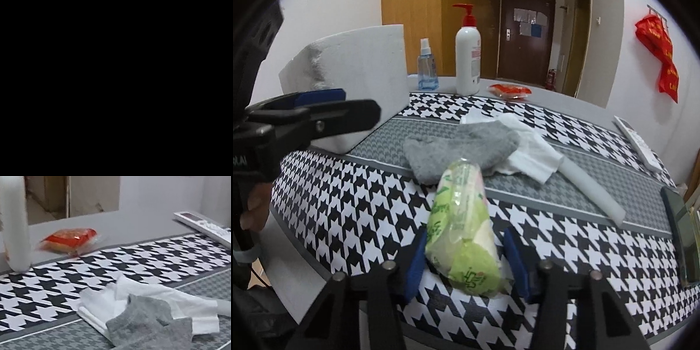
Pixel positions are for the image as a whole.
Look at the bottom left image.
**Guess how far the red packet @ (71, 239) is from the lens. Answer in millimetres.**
364 millimetres

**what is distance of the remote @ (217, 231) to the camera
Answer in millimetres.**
419 millimetres

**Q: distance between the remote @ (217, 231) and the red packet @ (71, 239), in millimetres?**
286 millimetres

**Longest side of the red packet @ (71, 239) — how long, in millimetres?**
80 millimetres

